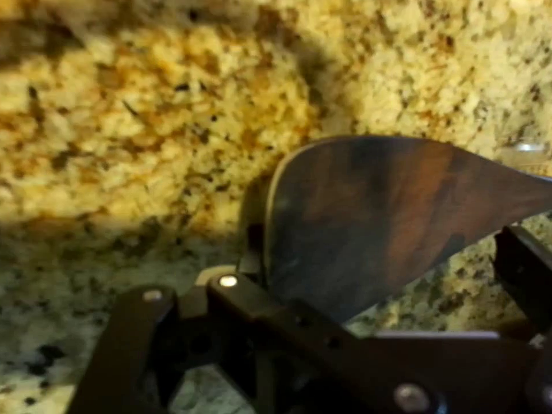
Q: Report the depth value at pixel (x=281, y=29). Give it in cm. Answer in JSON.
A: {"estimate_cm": 13.4}
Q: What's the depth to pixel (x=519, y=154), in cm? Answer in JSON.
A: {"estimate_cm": 18.2}
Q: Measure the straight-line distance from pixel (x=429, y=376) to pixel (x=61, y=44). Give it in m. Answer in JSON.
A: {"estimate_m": 0.124}
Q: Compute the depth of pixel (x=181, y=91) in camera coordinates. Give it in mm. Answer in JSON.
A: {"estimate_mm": 133}
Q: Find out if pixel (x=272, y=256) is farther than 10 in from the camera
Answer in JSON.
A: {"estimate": false}
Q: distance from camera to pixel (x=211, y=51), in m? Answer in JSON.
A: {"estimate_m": 0.131}
